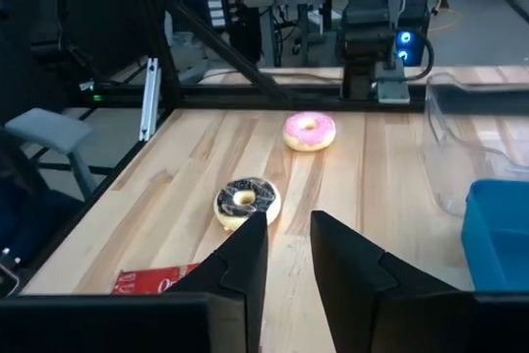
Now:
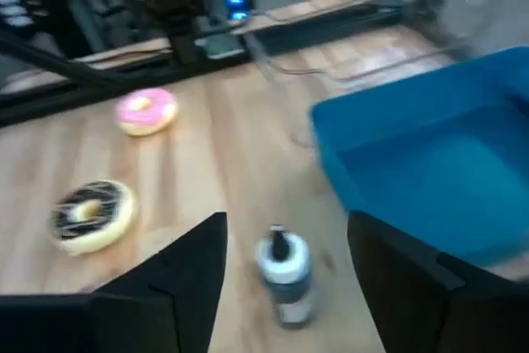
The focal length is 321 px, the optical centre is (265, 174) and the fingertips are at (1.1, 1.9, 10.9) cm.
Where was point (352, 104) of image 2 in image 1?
[523, 194]
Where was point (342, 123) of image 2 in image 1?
[504, 207]
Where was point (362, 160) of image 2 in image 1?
[513, 250]
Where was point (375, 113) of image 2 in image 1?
out of view
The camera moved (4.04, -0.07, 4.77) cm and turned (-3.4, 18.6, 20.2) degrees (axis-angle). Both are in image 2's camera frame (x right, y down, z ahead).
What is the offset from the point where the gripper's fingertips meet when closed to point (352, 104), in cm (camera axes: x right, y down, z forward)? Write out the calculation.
Same point in image 1: (523, 194)
Lens distortion: small, but the point shifts too little to triangulate reliably
Estimated depth ≈ 32.7 cm
Right of the camera = (x - centre x) · depth / focal length = (352 - 265) · 32.7 / 321 = 8.9 cm
Down from the camera = (y - centre y) · depth / focal length = (104 - 174) · 32.7 / 321 = -7.1 cm
Offset = (right, down, depth) - fingertips = (8.9, -7.1, 32.7) - (1.1, 1.9, 10.9) = (7.8, -9.0, 21.8) cm
Between the fingers? no
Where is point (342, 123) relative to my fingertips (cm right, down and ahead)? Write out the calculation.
Same point in image 1: (504, 207)
Lens distortion: small, but the point shifts too little to triangulate reliably
Estimated depth ≈ 33.9 cm
Right of the camera = (x - centre x) · depth / focal length = (342 - 265) · 33.9 / 321 = 8.1 cm
Down from the camera = (y - centre y) · depth / focal length = (123 - 174) · 33.9 / 321 = -5.4 cm
Offset = (right, down, depth) - fingertips = (8.1, -5.4, 33.9) - (1.1, 1.9, 10.9) = (7.0, -7.3, 23.0) cm
Between the fingers? no
